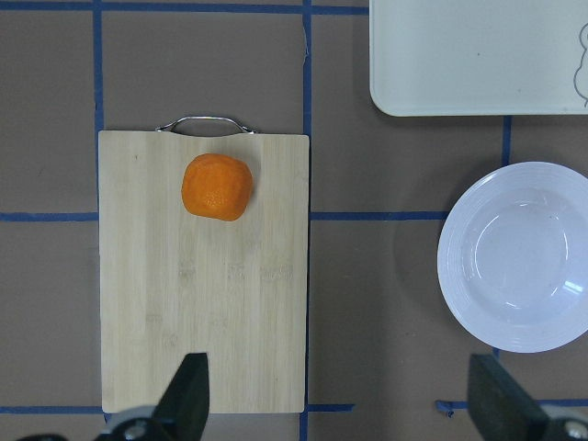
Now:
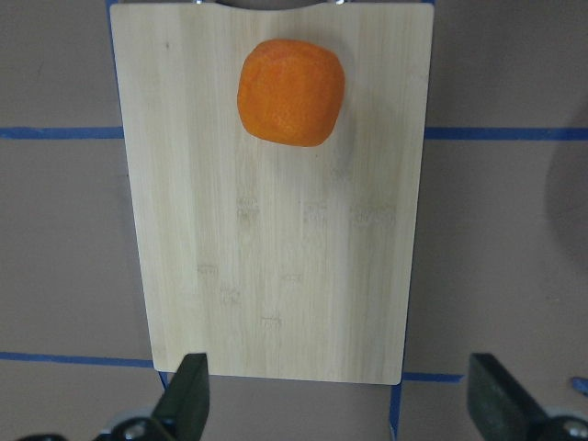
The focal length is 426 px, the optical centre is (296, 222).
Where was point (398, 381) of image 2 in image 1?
[302, 409]
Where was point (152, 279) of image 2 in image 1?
[108, 328]
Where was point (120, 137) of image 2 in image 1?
[96, 219]
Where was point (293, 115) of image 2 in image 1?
[216, 198]
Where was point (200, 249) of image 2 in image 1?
[149, 301]
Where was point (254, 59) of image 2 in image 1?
[192, 165]
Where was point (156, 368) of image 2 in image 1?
[104, 410]
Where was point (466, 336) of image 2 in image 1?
[354, 369]
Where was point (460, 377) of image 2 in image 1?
[352, 406]
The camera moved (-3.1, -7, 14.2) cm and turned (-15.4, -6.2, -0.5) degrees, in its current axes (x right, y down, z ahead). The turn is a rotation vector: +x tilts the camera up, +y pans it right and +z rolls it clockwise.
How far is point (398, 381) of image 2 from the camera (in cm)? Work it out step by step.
In image 1: (302, 409)
Lens distortion: small
With the camera's turn undone = (302, 409) rotated by (15.4, 6.2, 0.5) degrees = (345, 285)
Parallax in y = 285 - 381 = -96 px
Pixels from centre = 285 - 222 = 63 px
Depth = (focal length * move down - pixels from centre * move ahead) / parallax = (426 * (-7) - 63 * 14.2) / (-96) = (-2982 - 894.6) / (-96) = -3876.6 / (-96) = 40.4 cm
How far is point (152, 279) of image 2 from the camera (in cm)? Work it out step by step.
In image 1: (108, 328)
Lens distortion: small
With the camera's turn undone = (108, 328) rotated by (15.4, 6.2, 0.5) degrees = (165, 208)
Parallax in y = 208 - 279 = -71 px
Pixels from centre = 208 - 222 = -14 px
Depth = (focal length * move down - pixels from centre * move ahead) / parallax = (426 * (-7) - (-14) * 14.2) / (-71) = (-2982 - (-198.8)) / (-71) = -2783.2 / (-71) = 39.2 cm
